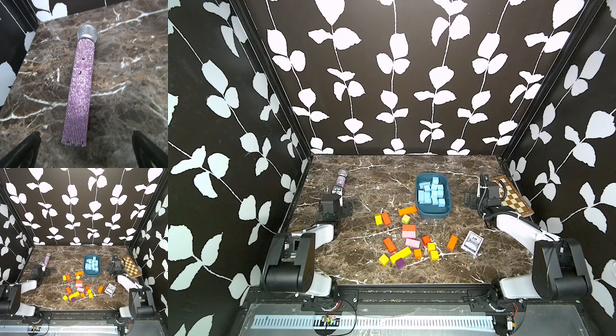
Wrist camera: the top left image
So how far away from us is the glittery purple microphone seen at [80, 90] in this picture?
~15.1 centimeters.
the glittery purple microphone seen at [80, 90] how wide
~3.5 centimeters.
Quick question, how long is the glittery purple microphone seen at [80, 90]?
~21.7 centimeters.
